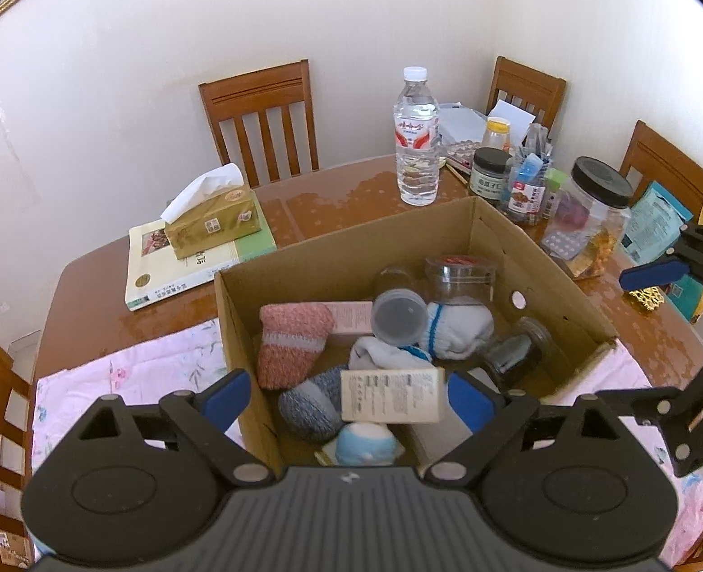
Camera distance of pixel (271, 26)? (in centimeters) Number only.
87.0

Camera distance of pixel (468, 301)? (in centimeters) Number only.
33.0

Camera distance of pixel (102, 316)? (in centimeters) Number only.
40.0

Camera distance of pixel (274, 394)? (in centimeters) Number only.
30.6

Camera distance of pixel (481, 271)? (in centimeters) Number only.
32.9

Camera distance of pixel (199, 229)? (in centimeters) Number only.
42.0

